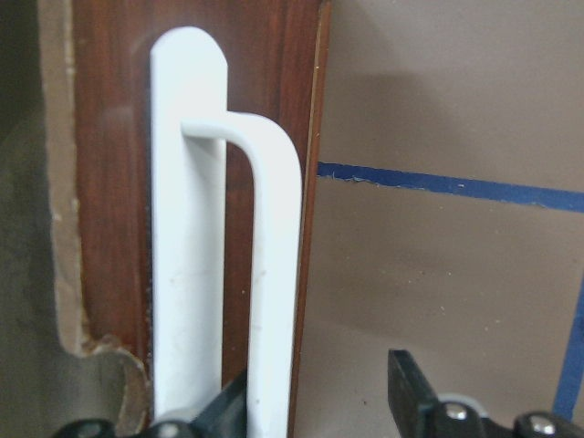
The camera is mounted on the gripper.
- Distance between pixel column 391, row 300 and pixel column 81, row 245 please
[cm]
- 19.9 cm
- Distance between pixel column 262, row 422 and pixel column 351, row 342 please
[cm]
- 16.9 cm
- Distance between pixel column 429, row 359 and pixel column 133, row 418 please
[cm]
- 18.2 cm
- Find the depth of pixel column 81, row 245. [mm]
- 109 mm
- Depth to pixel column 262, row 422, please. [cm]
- 12.2 cm
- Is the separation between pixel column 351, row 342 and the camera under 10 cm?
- no
